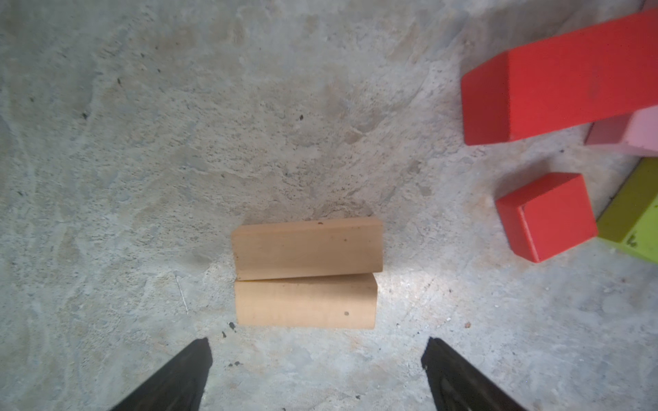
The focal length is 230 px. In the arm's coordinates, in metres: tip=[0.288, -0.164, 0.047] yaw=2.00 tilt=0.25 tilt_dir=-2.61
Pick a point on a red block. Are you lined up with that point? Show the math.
Red block: pixel (547, 216)
Going straight down, the gripper lands at: (319, 309)
Error right in the picture ≈ 0.104 m
Error up in the picture ≈ 0.048 m
Picture right, in the arm's axes = (cos(yaw), sin(yaw)) = (cos(2.00), sin(2.00)) = (-0.416, 0.909)
Picture up, in the arm's axes = (-sin(yaw), cos(yaw)) = (-0.909, -0.416)
Move = error right × picture right + error up × picture up = 0.104 × (-0.416, 0.909) + 0.048 × (-0.909, -0.416) = (-0.087, 0.075) m
New position = tip + move = (0.288, -0.164) + (-0.087, 0.075) = (0.201, -0.089) m
Distance to move = √((-0.087)² + 0.075²) = 0.115 m
Lined up (within 0.02 m)? 0.115 ≥ 0.02, so no
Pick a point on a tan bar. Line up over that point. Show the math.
Tan bar: pixel (327, 247)
Going straight down, the gripper lands at: (319, 309)
Error right in the picture ≈ 0.005 m
Error up in the picture ≈ 0.032 m
Picture right, in the arm's axes = (cos(yaw), sin(yaw)) = (cos(2.00), sin(2.00)) = (-0.416, 0.909)
Picture up, in the arm's axes = (-sin(yaw), cos(yaw)) = (-0.909, -0.416)
Move = error right × picture right + error up × picture up = 0.005 × (-0.416, 0.909) + 0.032 × (-0.909, -0.416) = (-0.031, -0.009) m
New position = tip + move = (0.288, -0.164) + (-0.031, -0.009) = (0.257, -0.173) m
Distance to move = √((-0.031)² + (-0.009)²) = 0.032 m
Lined up to begin with (within 0.02 m)? 0.032 ≥ 0.02, so no
